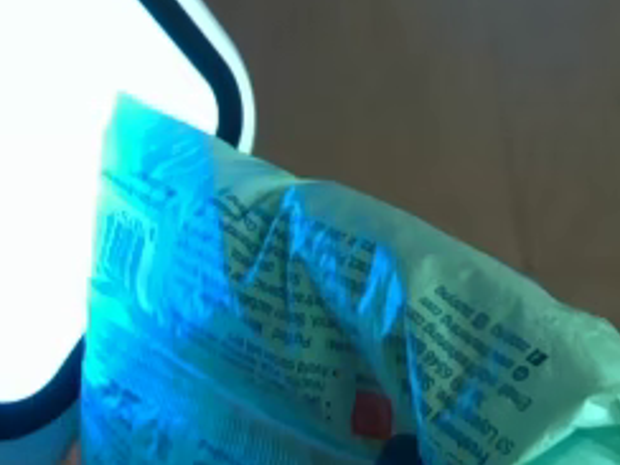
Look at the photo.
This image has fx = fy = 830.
(1) How far is the spot at pixel [72, 130] from where the picture was taken?
A: 6.2 in
B: 12.3 in
C: 3.1 in
Solution: A
(2) From where this photo was taken, how far away is the spot at pixel [196, 72]?
A: 6.8 in
B: 30.3 in
C: 14.4 in
Solution: A
(3) The spot at pixel [430, 318] — depth?
A: 5.8 in
B: 9.3 in
C: 3.6 in
Solution: C
(4) From where the camera sits, does the spot at pixel [92, 128] lie nearer than the spot at pixel [583, 19]?
A: Yes
B: No
Solution: A
(5) I want the one farther from the camera, the spot at pixel [570, 400] or the spot at pixel [473, 151].
A: the spot at pixel [570, 400]
B: the spot at pixel [473, 151]
Solution: B
(6) How far from the spot at pixel [92, 128] is the spot at pixel [583, 19]?
A: 4.8 in
B: 9.0 in
Solution: A
